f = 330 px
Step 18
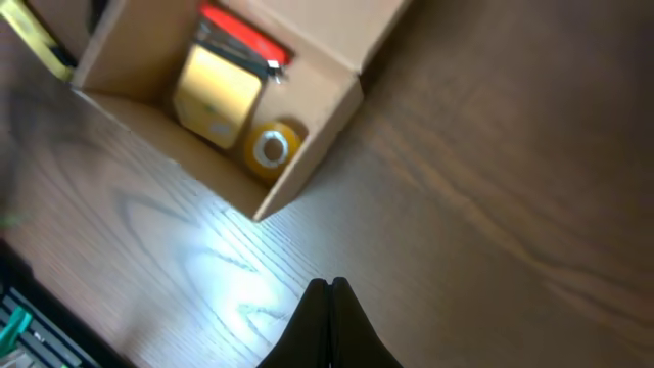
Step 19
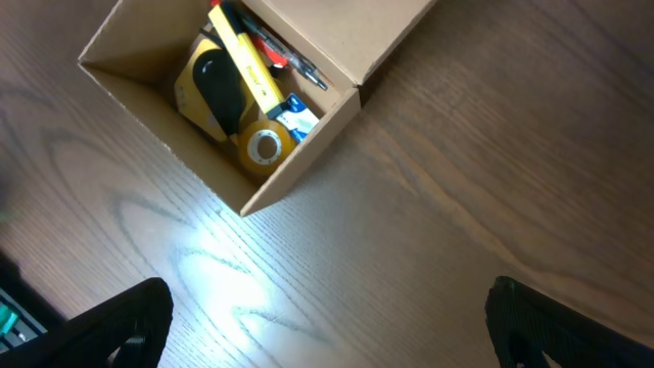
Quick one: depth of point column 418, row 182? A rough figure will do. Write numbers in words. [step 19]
three hundred thirty-five millimetres

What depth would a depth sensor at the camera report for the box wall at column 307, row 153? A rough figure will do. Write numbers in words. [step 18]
two hundred fifty-seven millimetres

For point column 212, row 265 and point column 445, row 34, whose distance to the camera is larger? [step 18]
point column 212, row 265

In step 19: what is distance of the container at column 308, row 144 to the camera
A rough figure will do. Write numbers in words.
two hundred forty-five millimetres

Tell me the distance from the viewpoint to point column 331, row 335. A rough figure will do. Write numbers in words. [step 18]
sixty-five millimetres

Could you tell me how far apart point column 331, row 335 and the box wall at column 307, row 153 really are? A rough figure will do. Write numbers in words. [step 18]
one hundred ninety-nine millimetres

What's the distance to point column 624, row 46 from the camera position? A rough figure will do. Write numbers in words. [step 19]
three hundred two millimetres

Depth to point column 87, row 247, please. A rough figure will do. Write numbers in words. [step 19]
three hundred ninety-three millimetres

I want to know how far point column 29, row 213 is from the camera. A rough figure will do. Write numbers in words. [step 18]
four hundred ten millimetres

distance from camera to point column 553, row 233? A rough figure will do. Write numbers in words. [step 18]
three hundred eighteen millimetres

